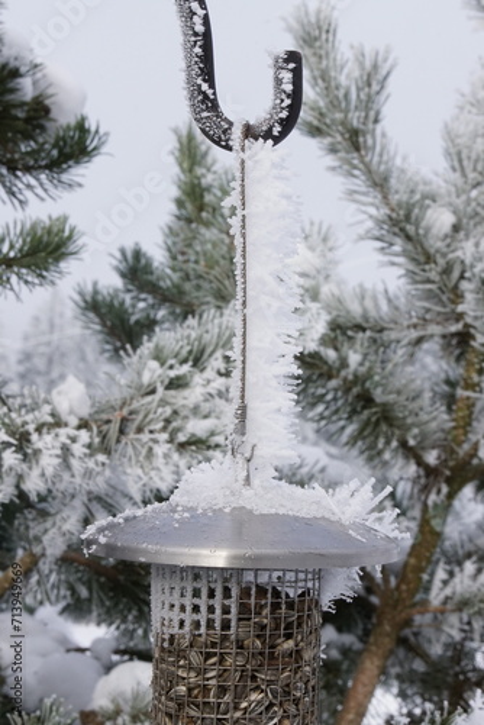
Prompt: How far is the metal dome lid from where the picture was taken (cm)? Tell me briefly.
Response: The metal dome lid sits about 62.4 cm away.

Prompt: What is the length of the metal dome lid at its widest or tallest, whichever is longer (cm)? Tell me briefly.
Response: I'd say 16.0 cm.

